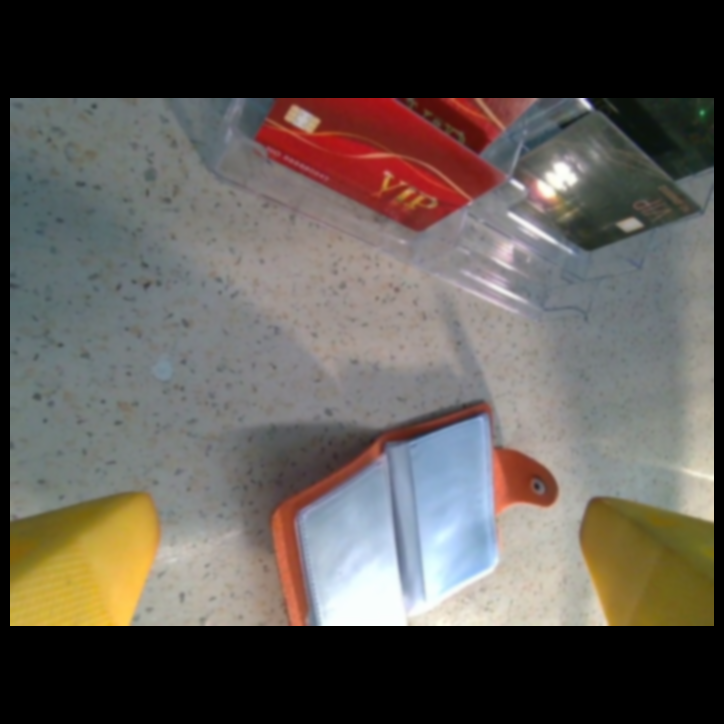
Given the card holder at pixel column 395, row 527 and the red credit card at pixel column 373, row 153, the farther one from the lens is the card holder.
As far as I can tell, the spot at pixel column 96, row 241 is 6 in from the camera.
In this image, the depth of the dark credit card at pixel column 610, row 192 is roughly 7 in.
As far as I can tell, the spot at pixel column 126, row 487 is 6 in from the camera.
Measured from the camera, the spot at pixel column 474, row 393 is 9 in away.
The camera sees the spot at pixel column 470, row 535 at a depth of 9 in.
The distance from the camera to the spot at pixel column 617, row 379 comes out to 12 in.
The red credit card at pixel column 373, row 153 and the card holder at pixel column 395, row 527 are 7 in apart.
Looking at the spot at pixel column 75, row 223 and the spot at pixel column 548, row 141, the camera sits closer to the spot at pixel column 75, row 223.
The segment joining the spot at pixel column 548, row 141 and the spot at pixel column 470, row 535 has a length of 8 in.
